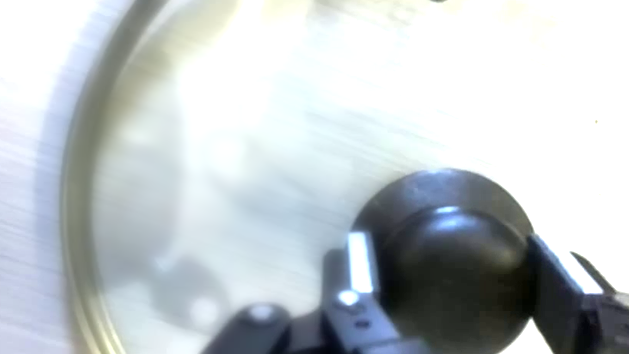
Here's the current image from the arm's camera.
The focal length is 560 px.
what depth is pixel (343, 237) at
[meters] About 0.22 meters
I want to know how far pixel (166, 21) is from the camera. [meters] About 0.20 meters
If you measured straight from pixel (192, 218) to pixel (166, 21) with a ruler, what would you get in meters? About 0.07 meters
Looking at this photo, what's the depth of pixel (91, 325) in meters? About 0.22 meters
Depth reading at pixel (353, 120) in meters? About 0.21 meters
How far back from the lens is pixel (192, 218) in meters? About 0.22 meters
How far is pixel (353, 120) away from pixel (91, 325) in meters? About 0.13 meters
